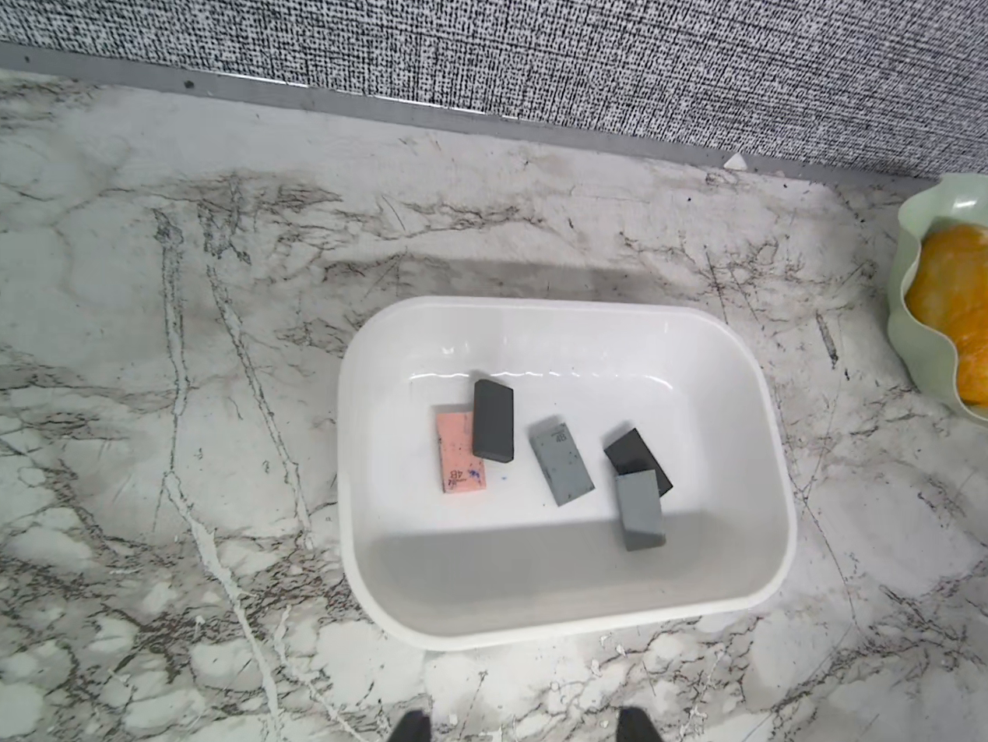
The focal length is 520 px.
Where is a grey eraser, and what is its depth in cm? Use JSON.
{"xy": [641, 517], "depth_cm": 31.4}
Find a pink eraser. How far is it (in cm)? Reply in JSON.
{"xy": [455, 422], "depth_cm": 30.6}
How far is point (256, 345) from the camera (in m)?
0.30
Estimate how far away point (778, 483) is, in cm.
29.2
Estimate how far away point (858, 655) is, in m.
0.35
